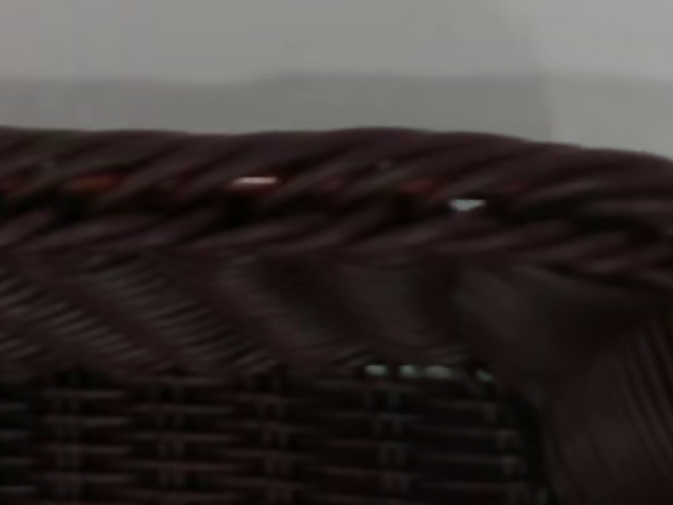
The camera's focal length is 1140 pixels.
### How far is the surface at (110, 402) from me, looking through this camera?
Roughly 22.2 cm from the viewpoint.

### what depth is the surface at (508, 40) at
It's about 21.7 cm away.

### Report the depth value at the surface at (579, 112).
21.6 cm.

